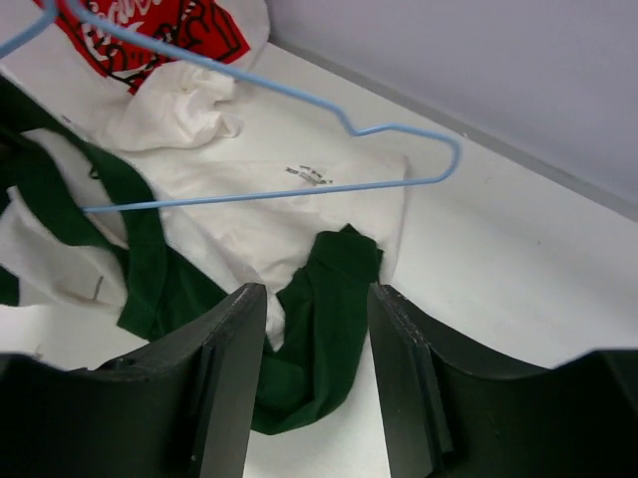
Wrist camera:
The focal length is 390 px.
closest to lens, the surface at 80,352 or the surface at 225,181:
the surface at 80,352
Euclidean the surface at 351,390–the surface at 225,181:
12.3 in
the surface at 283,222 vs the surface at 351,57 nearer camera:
the surface at 283,222
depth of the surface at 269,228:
18.6 in
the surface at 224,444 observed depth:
3.5 in
